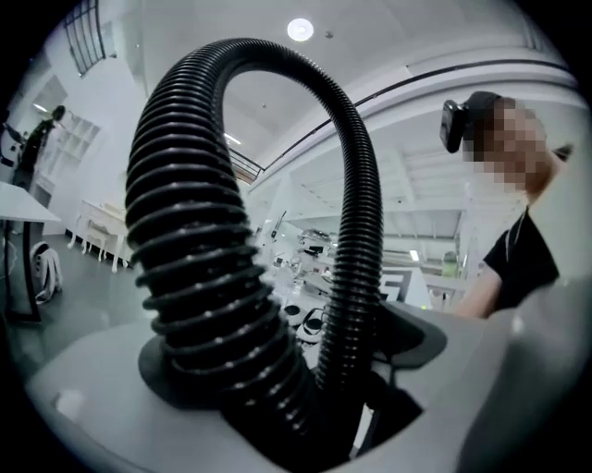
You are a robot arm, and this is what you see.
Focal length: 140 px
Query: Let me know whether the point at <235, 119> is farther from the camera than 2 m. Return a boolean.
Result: True
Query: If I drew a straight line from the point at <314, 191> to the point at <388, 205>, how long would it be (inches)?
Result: 94.1 in
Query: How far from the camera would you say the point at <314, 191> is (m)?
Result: 3.108 m
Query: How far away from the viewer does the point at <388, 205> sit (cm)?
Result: 87.9 cm
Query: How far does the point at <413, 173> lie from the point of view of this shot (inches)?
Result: 60.2 in
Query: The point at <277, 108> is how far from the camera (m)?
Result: 3.835 m
